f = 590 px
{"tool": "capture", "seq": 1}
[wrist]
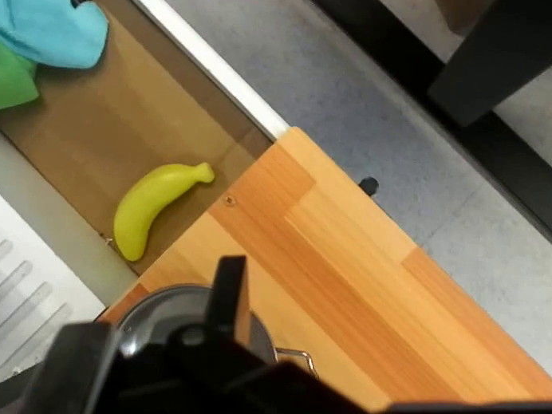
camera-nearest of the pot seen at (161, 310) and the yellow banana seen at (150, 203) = the pot
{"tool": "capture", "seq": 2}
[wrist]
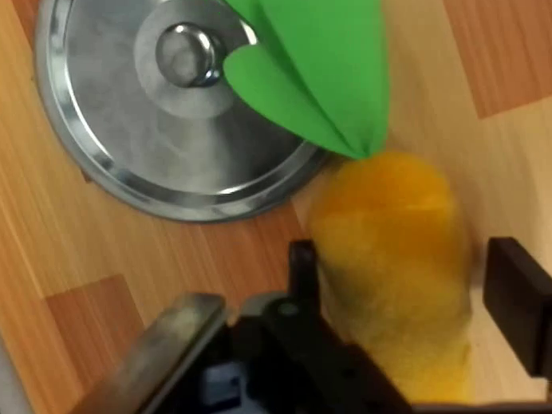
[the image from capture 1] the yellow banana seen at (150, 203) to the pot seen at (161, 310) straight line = 12.5 centimeters
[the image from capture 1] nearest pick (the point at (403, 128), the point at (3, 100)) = the point at (3, 100)
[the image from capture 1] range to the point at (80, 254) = 40.9 centimeters
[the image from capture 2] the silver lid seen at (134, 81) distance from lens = 18.4 centimeters
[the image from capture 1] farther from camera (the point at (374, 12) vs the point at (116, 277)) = the point at (374, 12)
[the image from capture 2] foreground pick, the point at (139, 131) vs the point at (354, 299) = the point at (354, 299)
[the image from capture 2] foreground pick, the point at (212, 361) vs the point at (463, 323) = the point at (212, 361)
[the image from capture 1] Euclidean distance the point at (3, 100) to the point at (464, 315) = 37.2 centimeters
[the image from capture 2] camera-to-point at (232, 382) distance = 11.6 centimeters
